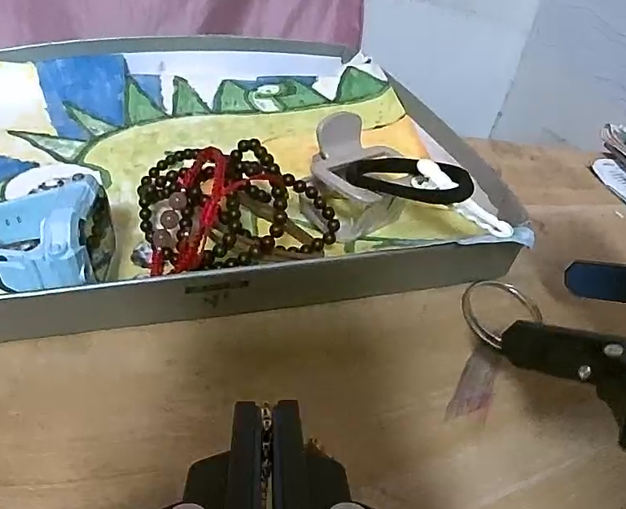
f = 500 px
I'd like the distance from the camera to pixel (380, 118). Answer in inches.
Roughly 13.6 in.

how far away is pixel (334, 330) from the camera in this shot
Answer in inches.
Roughly 8.3 in.

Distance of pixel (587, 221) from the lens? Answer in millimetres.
Around 343 mm.

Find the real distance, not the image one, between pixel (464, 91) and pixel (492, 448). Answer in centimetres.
I'd say 105.3 cm.

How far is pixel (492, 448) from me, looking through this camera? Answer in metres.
Approximately 0.182 m.

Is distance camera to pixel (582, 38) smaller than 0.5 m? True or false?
false

